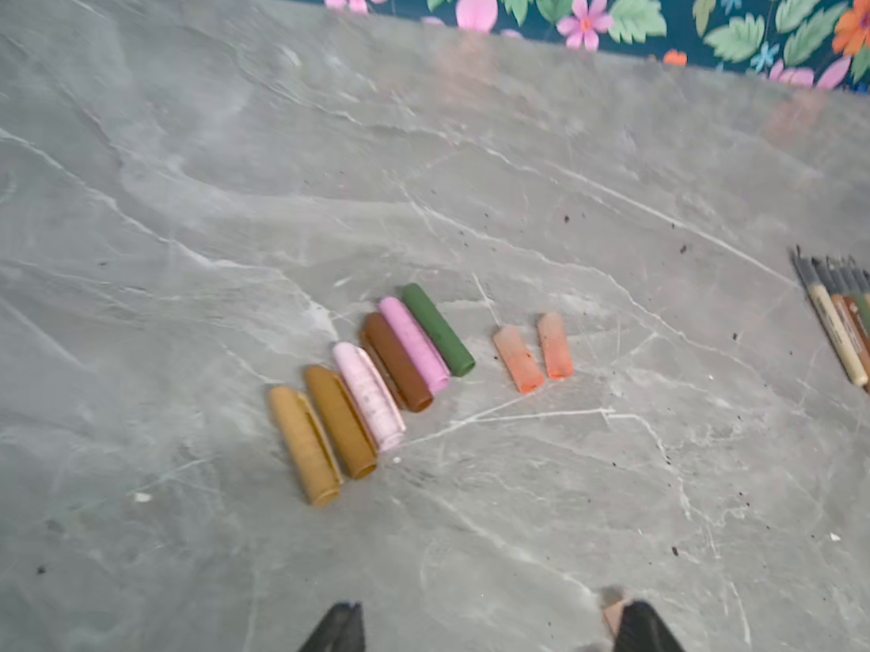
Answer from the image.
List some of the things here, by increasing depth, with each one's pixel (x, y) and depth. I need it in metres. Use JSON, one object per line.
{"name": "light pink chalk stick", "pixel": [377, 408], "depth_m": 0.263}
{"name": "green crayon", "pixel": [459, 362], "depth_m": 0.288}
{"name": "orange eraser", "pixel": [523, 369], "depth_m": 0.302}
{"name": "orange eraser", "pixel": [551, 330], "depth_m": 0.323}

